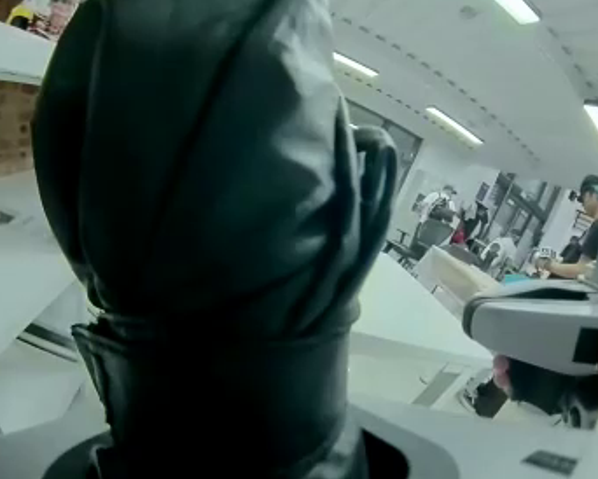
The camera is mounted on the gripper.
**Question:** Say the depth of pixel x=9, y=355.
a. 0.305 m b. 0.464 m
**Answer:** b.

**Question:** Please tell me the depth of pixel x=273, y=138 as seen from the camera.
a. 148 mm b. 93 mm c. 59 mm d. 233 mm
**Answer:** c.

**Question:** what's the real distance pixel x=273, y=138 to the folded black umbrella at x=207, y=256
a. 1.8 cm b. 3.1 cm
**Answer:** b.

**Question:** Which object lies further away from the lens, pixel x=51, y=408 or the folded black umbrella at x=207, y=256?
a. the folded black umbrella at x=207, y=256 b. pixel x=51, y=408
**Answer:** b.

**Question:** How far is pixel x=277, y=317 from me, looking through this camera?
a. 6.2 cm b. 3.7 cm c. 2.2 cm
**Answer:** a.

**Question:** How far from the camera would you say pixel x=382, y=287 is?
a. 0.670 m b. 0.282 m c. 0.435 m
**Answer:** a.

